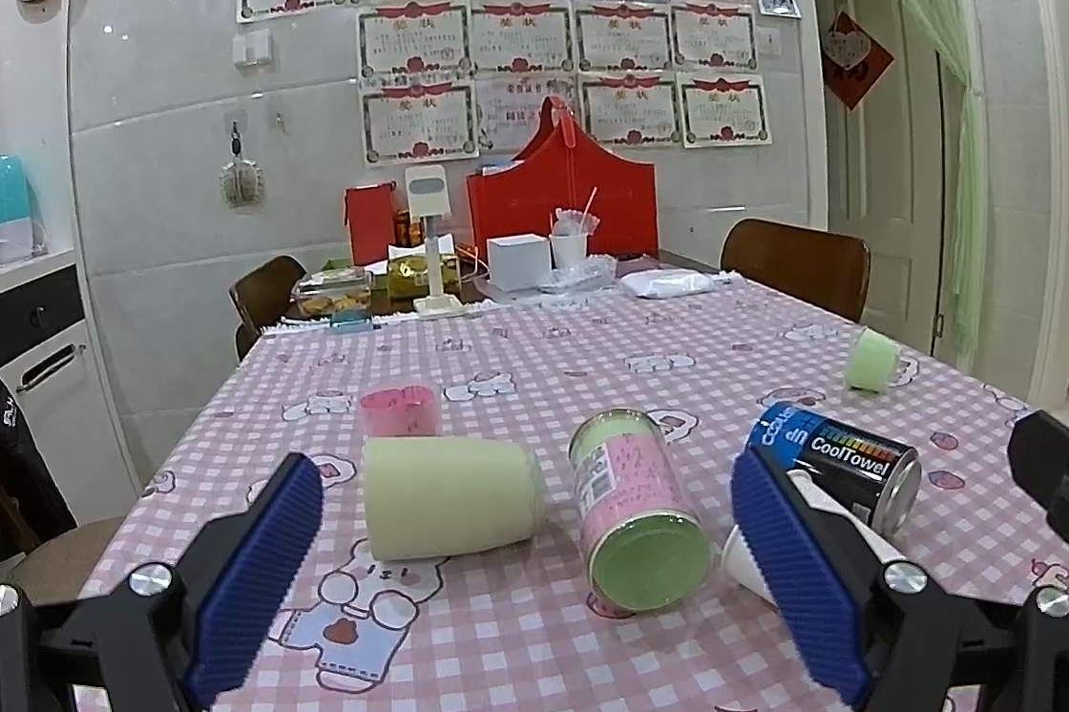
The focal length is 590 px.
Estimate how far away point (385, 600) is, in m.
0.309
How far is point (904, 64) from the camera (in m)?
1.900
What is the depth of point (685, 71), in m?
1.470
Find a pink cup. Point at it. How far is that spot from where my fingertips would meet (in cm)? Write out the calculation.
Where the fingertips would meet: at (521, 452), depth ≈ 13.1 cm
Pink cup: at (410, 408), depth ≈ 42.7 cm
Ahead = object depth − fingertip depth = 42.7 − 13.1 = 29.6 cm
Right of the fingertips ≈ -8.3 cm
Down from the fingertips ≈ 4.6 cm
Distance = √(ahead² + right² + down²) = √(29.6² + (-8.3)² + 4.6²) = 31.1 cm
